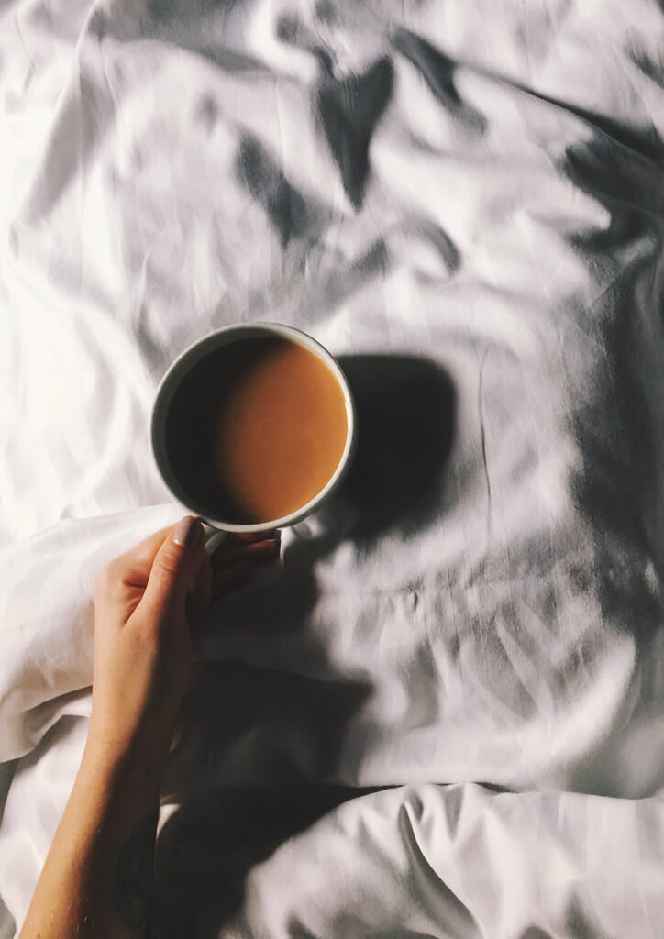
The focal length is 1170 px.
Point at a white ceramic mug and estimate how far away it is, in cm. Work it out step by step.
Pixel: (174, 384)
Opposite edges: (208, 549), (261, 324)
Size in the image = sqrt((261 - 208)**2 + (549 - 324)**2) = 231 px
True size ~ 10.6 cm
Depth = focal length * true size / size in the image = 1170 * 10.6 / 231 = 53.7 cm
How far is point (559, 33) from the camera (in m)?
0.595
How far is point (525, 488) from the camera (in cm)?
54.0
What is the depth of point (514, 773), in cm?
54.4
